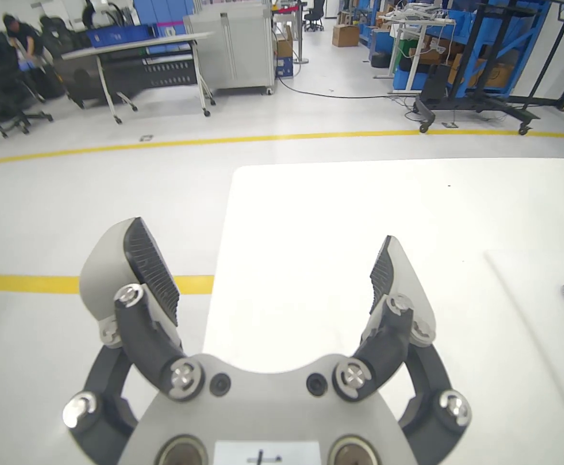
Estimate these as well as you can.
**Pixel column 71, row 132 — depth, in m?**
Roughly 2.507 m

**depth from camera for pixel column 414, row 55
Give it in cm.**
Roughly 256.1 cm

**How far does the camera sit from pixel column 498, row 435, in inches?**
Roughly 7.8 in

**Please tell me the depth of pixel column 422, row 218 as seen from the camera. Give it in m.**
Roughly 0.380 m

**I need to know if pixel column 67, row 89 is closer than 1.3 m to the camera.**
No

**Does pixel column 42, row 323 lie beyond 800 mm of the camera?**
Yes

